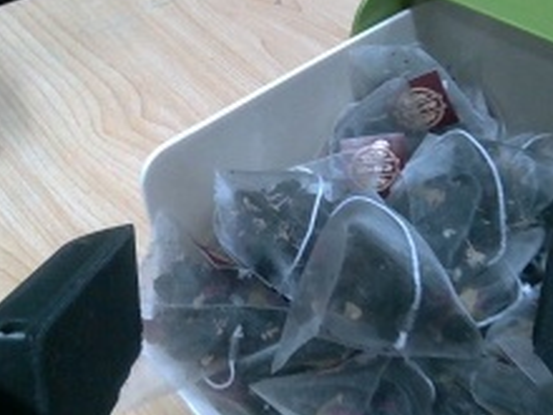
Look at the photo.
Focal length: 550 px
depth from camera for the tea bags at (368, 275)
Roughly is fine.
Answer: Its depth is about 13 cm.
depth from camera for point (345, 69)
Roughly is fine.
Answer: Its depth is about 18 cm.
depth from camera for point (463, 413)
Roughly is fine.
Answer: Its depth is about 13 cm.
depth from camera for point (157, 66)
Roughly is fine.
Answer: Its depth is about 38 cm.
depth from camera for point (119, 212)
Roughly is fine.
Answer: Its depth is about 29 cm.
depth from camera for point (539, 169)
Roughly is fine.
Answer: Its depth is about 16 cm.
